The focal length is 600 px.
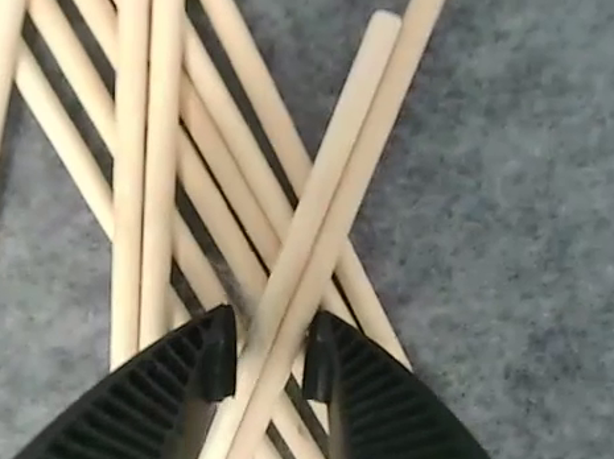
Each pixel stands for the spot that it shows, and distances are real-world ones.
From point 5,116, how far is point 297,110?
6.0cm

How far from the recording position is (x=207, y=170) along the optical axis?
0.124 m

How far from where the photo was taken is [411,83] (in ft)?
0.400

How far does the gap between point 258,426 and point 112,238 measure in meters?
0.053

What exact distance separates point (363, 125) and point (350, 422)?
0.057 metres

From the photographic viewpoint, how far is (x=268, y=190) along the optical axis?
122 mm

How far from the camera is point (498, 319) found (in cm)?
13.3

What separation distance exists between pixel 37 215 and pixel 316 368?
0.221ft

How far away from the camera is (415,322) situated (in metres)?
0.133

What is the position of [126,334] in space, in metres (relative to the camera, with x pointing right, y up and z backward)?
(-0.040, -0.023, -0.129)

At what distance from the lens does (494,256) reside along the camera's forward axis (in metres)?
0.130

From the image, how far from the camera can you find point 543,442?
0.460ft

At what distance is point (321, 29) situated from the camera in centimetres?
11.9

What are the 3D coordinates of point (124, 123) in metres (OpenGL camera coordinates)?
(-0.036, 0.021, -0.117)

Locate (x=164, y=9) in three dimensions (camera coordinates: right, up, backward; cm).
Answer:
(-2.7, 4.2, -11.3)

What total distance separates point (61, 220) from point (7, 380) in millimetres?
41

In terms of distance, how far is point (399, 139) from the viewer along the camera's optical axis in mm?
124

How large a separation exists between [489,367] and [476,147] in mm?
49
